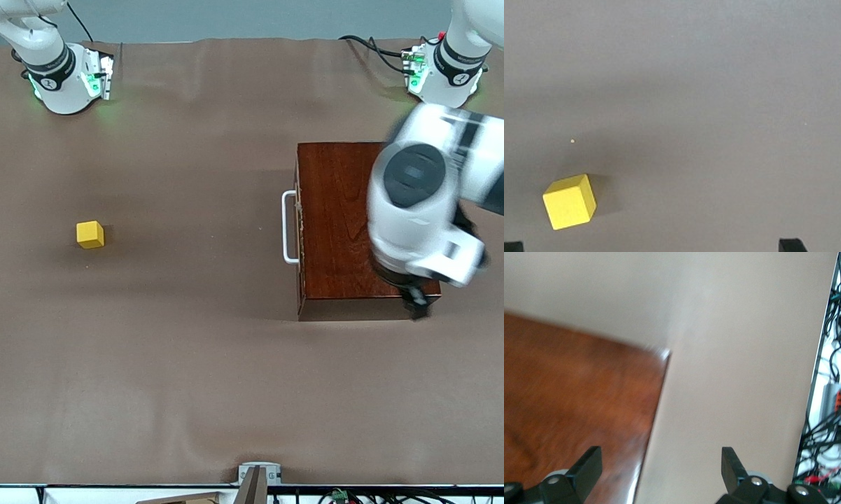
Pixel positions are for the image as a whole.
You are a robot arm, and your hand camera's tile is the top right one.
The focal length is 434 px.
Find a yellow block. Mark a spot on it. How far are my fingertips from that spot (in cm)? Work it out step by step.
Where the fingertips would meet: pixel (652, 247), depth: about 16.4 cm
Yellow block: pixel (568, 202), depth: about 53.1 cm
Forward = object depth - fingertip depth = 53.1 - 16.4 = 36.7 cm
Right of the fingertips: about -12.8 cm
Down from the fingertips: about 7.7 cm
Straight-line distance = sqrt(forward^2 + right^2 + down^2) = sqrt(36.7^2 + (-12.8)^2 + 7.7^2) = 39.6 cm
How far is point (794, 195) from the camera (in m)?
0.58
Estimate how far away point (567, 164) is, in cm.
57.9
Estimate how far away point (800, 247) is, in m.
0.14
